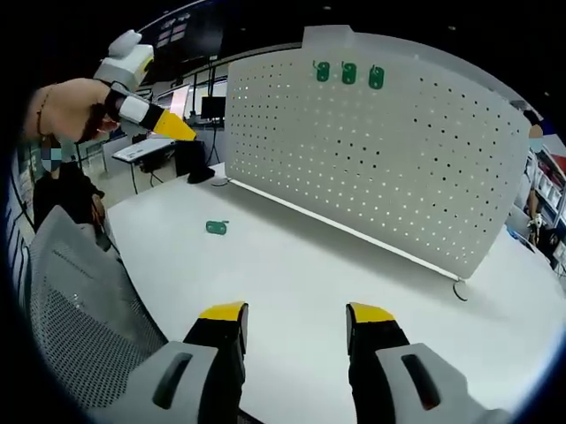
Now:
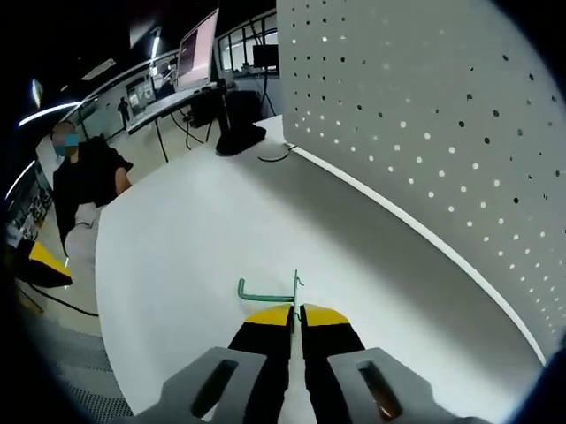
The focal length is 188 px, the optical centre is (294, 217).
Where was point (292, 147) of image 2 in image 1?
[229, 180]
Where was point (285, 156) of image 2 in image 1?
[225, 184]
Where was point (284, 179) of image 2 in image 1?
[225, 192]
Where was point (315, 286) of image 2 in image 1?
[238, 221]
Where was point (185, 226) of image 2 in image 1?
[178, 210]
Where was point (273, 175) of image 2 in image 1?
[220, 191]
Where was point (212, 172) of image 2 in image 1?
[187, 190]
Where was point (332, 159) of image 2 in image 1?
[248, 182]
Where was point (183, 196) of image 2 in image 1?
[173, 200]
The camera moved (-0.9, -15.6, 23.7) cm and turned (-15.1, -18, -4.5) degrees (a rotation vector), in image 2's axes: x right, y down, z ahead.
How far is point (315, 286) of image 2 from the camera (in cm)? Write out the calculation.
In image 1: (238, 221)
Lens distortion: small
With the camera's turn undone = (238, 221) rotated by (15.1, 18, 4.5) degrees = (300, 169)
Shift in y = 169 - 286 = -117 px
Pixels from centre = 169 - 217 = -48 px
Depth = (focal length × move down - pixels from centre × move ahead) / shift = (188 × (-15.6) - (-48) × 23.7) / (-117) = (-2932.8 - (-1137.6)) / (-117) = -1795.2 / (-117) = 15.3 cm
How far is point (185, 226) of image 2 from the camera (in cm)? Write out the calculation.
In image 1: (178, 210)
Lens distortion: too large to triangulate
Depth ≈ 20.0 cm
